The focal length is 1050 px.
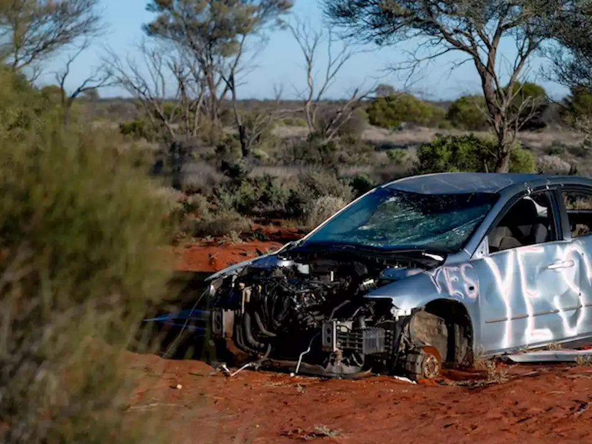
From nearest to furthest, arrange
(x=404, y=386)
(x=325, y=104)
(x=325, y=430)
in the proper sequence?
(x=325, y=430) → (x=404, y=386) → (x=325, y=104)

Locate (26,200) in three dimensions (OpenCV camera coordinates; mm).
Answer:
(-944, -75, 3720)

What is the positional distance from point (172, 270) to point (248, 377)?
3955 millimetres

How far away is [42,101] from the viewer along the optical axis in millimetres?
4995

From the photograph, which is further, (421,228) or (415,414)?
(421,228)

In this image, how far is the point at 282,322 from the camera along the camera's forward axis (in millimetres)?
7907

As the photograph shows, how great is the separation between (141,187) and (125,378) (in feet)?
2.29

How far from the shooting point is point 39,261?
367 centimetres

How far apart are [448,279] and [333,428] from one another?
1.77m

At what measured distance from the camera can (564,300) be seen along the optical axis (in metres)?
8.30

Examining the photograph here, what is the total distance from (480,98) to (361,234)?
42434 millimetres

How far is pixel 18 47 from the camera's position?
15.0 ft

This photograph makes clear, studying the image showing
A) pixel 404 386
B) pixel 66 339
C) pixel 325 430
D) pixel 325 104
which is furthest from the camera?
pixel 325 104

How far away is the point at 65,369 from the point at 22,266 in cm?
39

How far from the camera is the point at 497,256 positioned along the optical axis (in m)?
7.96

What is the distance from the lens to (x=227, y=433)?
5.82 metres

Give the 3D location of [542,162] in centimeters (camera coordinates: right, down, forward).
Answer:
(708, -171, 2987)

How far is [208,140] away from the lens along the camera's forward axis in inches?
1473

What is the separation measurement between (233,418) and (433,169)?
57.0 ft

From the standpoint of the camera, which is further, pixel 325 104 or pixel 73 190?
pixel 325 104

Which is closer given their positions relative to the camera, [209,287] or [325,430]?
[325,430]

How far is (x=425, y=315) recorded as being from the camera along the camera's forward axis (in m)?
7.87

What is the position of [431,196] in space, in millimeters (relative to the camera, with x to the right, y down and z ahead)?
(1127, -213, 8707)
